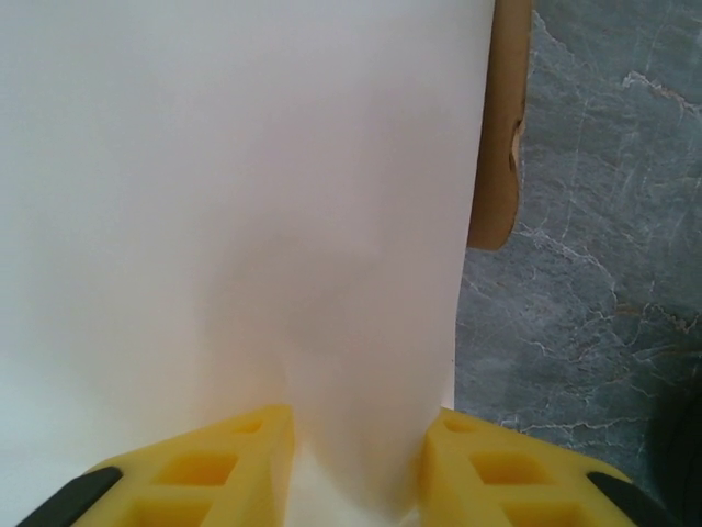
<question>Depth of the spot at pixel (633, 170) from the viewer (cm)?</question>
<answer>around 13.3 centimetres</answer>
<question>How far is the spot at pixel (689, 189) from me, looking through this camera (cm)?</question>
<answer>around 13.5 centimetres</answer>
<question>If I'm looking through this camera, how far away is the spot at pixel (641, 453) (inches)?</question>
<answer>around 5.6 inches</answer>
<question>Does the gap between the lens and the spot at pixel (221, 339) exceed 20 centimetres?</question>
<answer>no</answer>
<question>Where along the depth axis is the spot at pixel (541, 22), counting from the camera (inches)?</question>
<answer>around 5.0 inches</answer>
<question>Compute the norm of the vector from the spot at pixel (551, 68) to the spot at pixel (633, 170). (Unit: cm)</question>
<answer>around 4.1 centimetres</answer>
